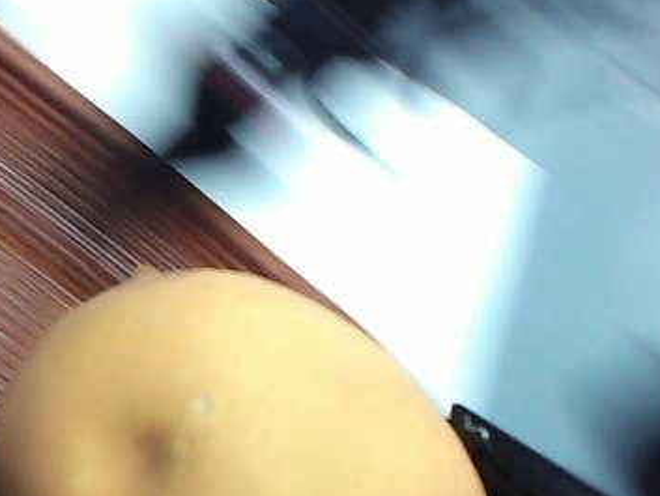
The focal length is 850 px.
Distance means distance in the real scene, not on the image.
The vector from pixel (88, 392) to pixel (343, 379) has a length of 0.029 m.
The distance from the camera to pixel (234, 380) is 0.092 m.
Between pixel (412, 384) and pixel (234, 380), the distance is 0.030 m.
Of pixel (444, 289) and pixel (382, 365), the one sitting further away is pixel (444, 289).
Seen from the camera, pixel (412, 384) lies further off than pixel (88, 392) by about 0.020 m.
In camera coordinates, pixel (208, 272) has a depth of 0.113 m.
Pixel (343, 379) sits 0.100 m from the camera.
